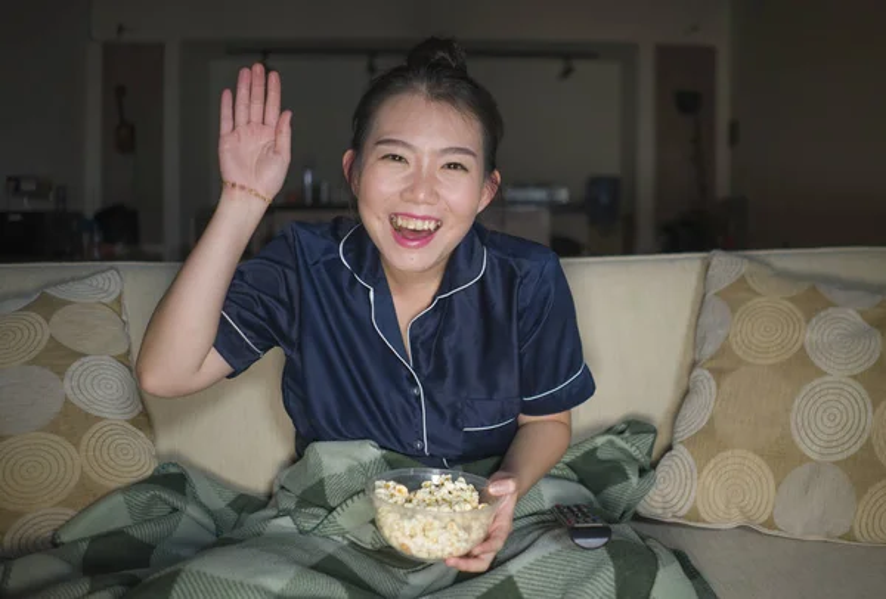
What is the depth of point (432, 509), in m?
1.073
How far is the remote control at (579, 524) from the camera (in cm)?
120.9
